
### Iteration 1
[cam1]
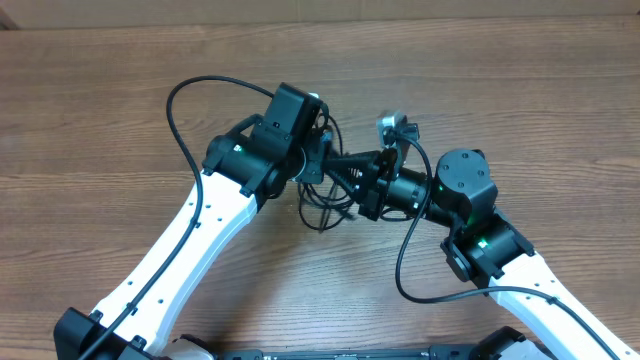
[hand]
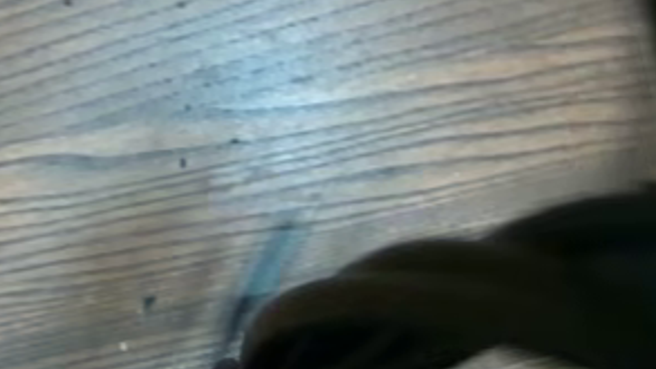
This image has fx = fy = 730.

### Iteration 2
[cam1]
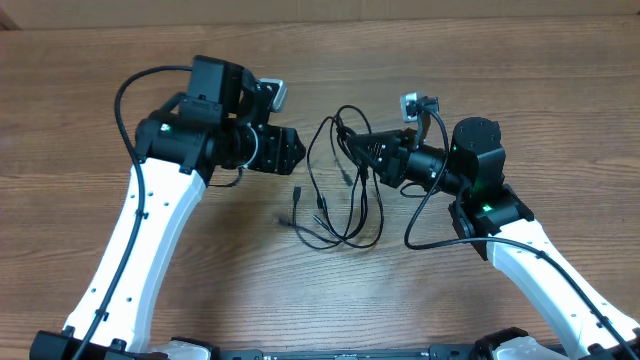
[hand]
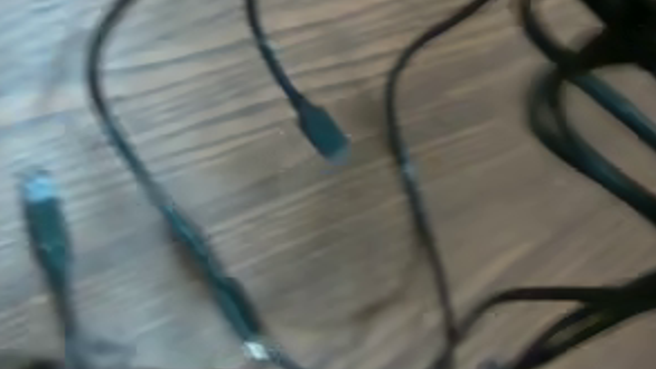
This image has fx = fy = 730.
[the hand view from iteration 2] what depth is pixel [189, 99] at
0.325 m.
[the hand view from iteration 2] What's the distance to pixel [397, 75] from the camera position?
0.374 m.
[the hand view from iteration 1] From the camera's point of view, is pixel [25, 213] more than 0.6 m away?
No.
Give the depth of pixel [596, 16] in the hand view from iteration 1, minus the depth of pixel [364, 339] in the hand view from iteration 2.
-0.051 m.
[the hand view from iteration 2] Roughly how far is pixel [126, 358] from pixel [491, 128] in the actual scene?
0.223 m.
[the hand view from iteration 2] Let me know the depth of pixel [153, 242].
0.320 m.
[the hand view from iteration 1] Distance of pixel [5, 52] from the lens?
0.271 m.
